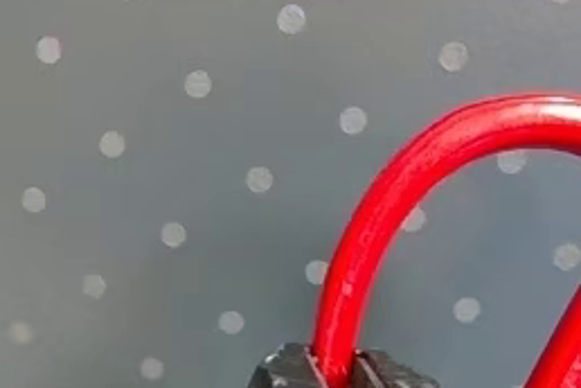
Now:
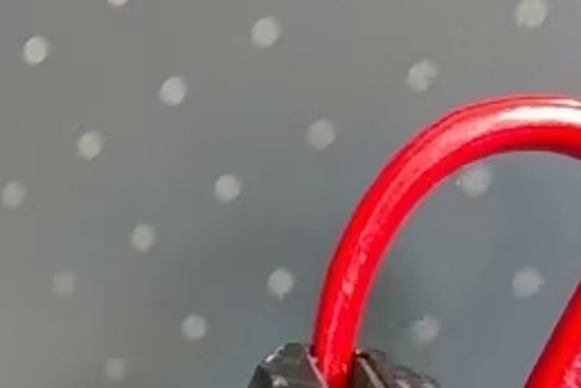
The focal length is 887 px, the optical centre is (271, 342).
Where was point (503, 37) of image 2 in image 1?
[268, 44]
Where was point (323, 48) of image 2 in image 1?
[105, 63]
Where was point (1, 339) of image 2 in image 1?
out of view
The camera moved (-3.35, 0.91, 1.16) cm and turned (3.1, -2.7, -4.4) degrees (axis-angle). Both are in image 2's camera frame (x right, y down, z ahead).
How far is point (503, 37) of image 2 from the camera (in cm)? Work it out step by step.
Same point in image 1: (268, 44)
Lens distortion: small
With the camera's turn undone = (268, 44) rotated by (-3.1, 2.7, 4.4) degrees = (330, 98)
Disparity in x = 330 - 503 = -173 px
Pixels from centre = 330 - 271 = 59 px
Depth = (focal length * move right - pixels from centre * move ahead) / disparity = (887 * (-3.35) - 59 * 1.16) / (-173) = (-2971.45 - 68.44) / (-173) = -3039.89 / (-173) = 17.6 cm
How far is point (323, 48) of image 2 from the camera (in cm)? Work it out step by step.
Same point in image 1: (105, 63)
Lens distortion: small
With the camera's turn undone = (105, 63) rotated by (-3.1, 2.7, 4.4) degrees = (170, 107)
Disparity in x = 170 - 323 = -153 px
Pixels from centre = 170 - 271 = -101 px
Depth = (focal length * move right - pixels from centre * move ahead) / disparity = (887 * (-3.35) - (-101) * 1.16) / (-153) = (-2971.45 - (-117.16)) / (-153) = -2854.29 / (-153) = 18.7 cm
